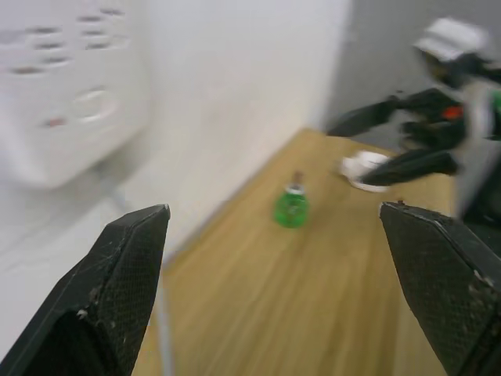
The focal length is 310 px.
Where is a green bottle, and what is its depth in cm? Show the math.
Position in the image: (291, 207)
Endpoints: (279, 197), (306, 201)
Size in the image = sqrt((306 - 279)**2 + (201 - 197)**2) = 27 px
Real size ~ 3.6 cm
Distance = focal length * real size / size in the image = 310 * 3.6 / 27 = 41.3 cm
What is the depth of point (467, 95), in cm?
24.6
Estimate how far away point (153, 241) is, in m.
0.09
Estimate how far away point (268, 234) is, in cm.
39.3
